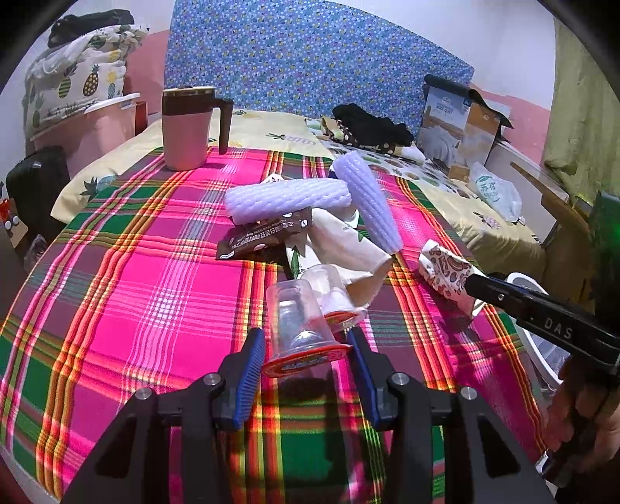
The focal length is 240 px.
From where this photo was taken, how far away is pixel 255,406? About 12.0 cm.
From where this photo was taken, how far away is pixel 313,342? About 9.9 cm.
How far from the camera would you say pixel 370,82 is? About 103.5 cm.
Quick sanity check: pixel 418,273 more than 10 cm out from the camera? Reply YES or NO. YES.
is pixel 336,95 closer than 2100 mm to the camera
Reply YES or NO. YES.
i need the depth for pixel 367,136 About 94.9 cm.
